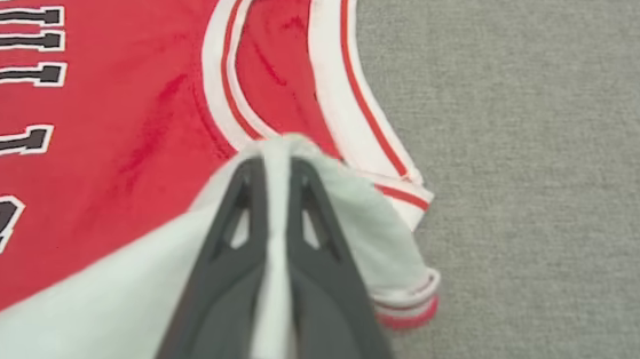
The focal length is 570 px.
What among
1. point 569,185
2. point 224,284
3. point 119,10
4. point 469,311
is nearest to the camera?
point 224,284

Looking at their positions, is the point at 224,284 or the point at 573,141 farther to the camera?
the point at 573,141

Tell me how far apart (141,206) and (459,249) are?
119 mm

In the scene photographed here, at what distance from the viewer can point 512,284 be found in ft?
0.684

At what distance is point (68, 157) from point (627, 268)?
21.5 cm

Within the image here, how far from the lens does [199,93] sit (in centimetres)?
22.5

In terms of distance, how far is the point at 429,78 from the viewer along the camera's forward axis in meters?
0.244

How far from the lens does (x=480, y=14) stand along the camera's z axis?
262mm

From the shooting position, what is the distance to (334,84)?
0.767 feet

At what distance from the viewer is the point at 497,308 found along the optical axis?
8.07 inches

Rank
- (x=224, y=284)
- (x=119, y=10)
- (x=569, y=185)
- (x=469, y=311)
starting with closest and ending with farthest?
(x=224, y=284) → (x=469, y=311) → (x=569, y=185) → (x=119, y=10)

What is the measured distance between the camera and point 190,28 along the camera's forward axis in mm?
245

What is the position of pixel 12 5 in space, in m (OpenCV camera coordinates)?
(-0.144, -0.082, 0.247)

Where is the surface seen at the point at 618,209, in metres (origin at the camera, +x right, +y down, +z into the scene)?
(0.114, 0.011, 0.223)

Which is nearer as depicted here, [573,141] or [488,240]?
[488,240]

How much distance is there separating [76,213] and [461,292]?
14.4 cm

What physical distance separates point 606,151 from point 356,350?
0.664 feet

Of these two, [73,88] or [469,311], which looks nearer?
[469,311]

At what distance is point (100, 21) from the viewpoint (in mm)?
246

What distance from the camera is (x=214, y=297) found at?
0.242 feet

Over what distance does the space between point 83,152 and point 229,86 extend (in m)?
0.064

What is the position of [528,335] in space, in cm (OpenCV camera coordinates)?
(7.1, 5.4, 20.2)

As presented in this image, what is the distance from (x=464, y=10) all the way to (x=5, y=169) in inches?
8.31
